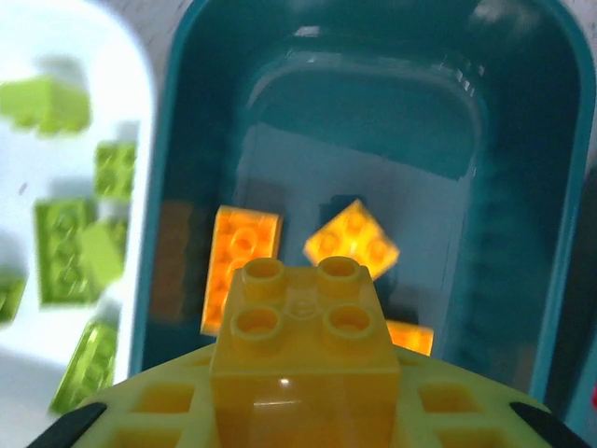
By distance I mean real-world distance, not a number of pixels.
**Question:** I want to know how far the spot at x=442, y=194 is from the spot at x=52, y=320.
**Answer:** 248 mm

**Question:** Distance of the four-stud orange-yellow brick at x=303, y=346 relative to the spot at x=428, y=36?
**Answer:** 173 mm

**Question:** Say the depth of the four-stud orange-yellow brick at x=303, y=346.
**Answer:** 60 mm

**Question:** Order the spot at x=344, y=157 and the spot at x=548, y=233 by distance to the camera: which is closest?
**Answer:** the spot at x=548, y=233

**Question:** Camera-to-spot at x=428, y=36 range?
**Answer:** 176 mm

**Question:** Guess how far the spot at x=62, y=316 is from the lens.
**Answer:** 228 mm

